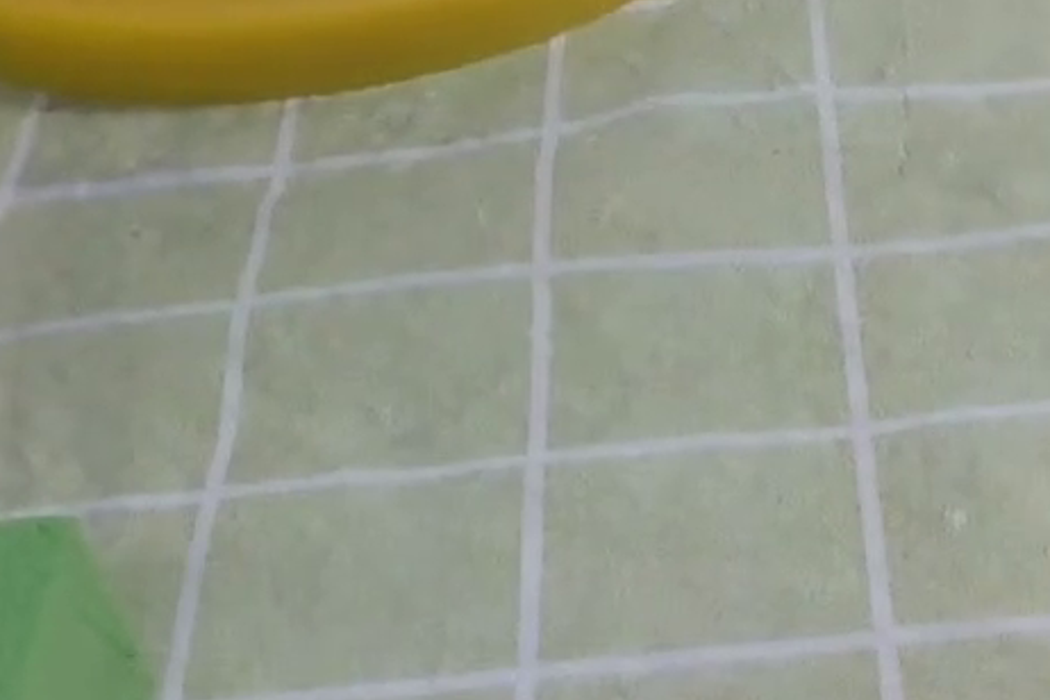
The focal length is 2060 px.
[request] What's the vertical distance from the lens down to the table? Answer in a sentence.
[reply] The camera is 8.6 inches above the table.
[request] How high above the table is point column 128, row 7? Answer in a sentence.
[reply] Relative to the table, the height of point column 128, row 7 is 0.6 inches.
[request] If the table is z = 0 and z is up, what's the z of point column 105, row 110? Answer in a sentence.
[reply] Point column 105, row 110 is 0.0 inches above the table.
